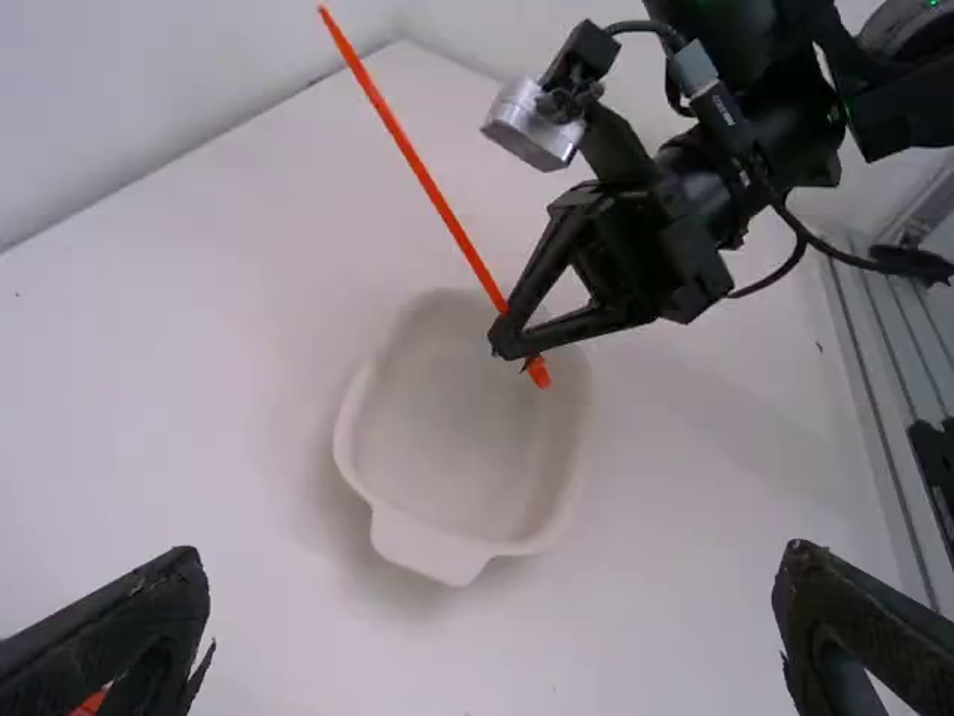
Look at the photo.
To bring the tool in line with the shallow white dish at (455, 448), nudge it left.
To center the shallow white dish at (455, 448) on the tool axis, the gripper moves 23mm left and 145mm down.
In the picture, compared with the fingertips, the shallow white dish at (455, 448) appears higher.
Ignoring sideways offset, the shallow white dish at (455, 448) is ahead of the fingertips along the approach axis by 248mm.
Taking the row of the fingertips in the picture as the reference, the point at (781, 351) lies above it.
